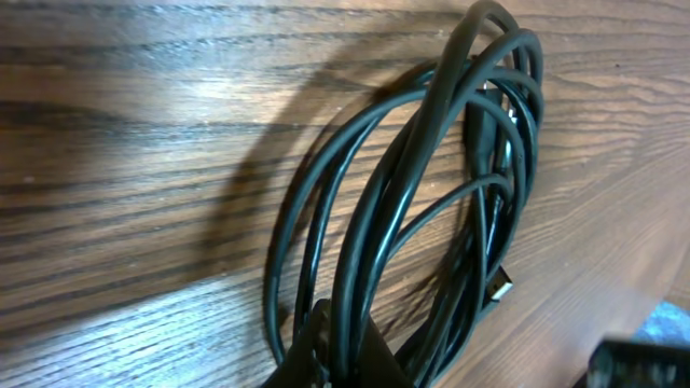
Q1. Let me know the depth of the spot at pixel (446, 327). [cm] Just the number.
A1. 15.8

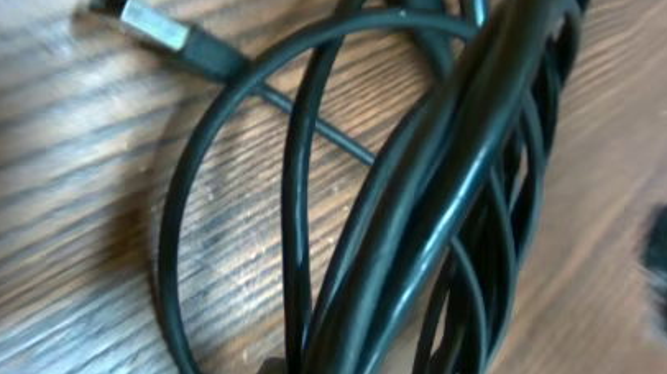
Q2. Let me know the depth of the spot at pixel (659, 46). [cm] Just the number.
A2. 23.7

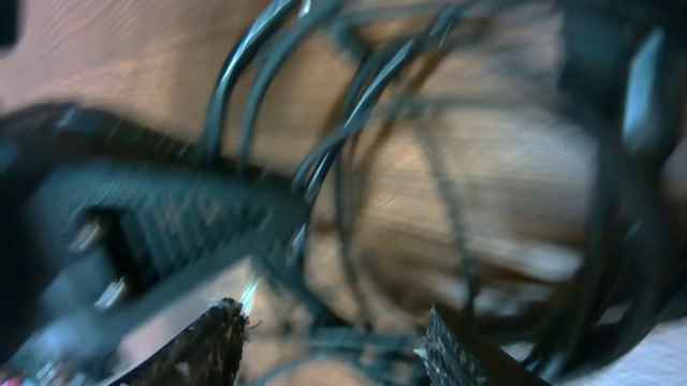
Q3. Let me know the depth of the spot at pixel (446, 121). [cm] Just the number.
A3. 11.7

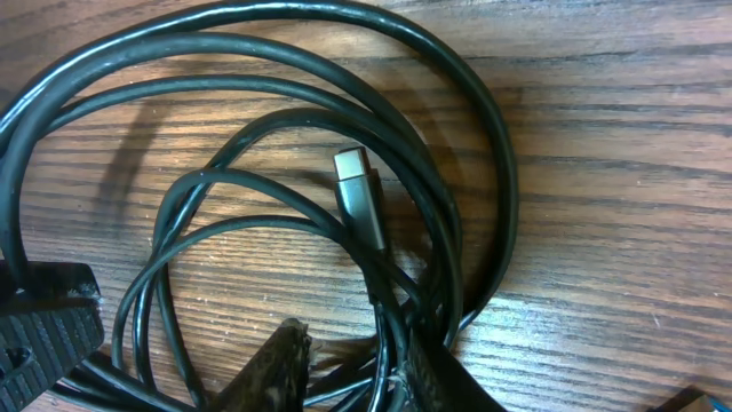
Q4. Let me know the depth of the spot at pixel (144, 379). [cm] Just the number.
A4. 14.1

